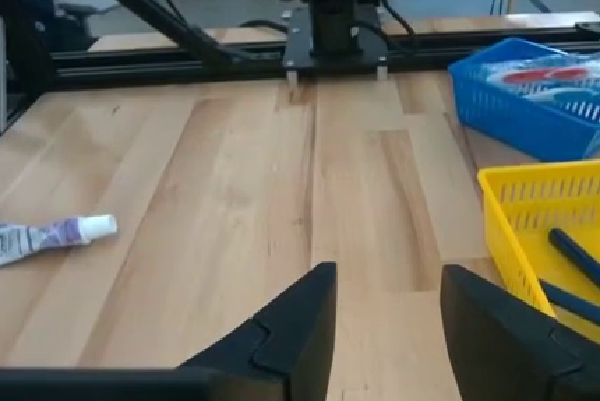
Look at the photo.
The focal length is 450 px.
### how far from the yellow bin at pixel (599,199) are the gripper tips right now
I'd put it at 0.272 m.

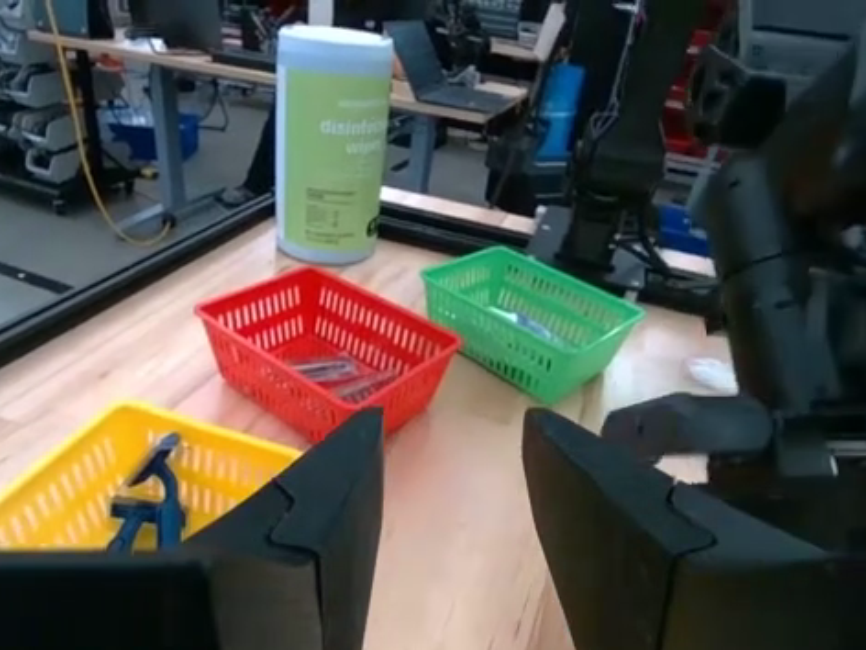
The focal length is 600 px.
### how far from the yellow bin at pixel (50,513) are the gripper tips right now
I'd put it at 0.244 m.

